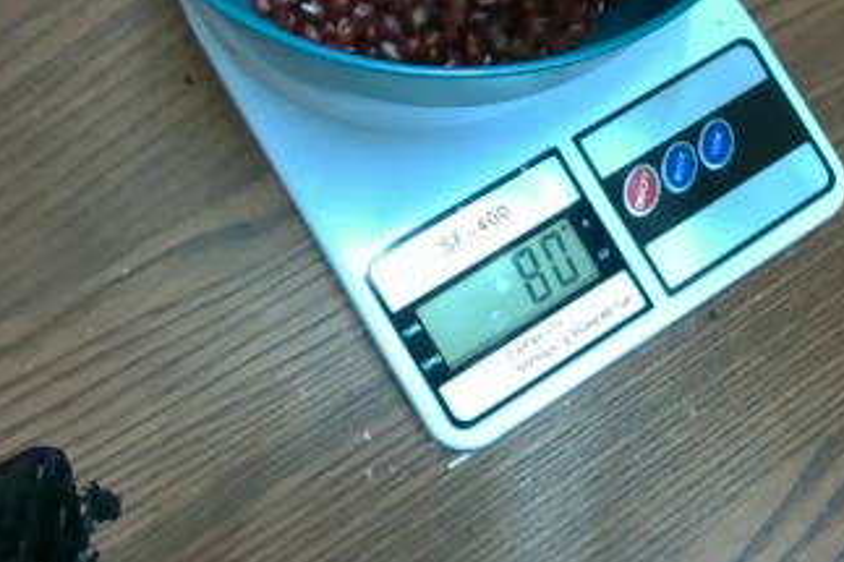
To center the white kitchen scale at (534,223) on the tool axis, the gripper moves 1.0 cm right and 4.4 cm down.
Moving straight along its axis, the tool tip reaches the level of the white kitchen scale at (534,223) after 15.0 cm.
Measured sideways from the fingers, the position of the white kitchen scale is 1.0 cm right.
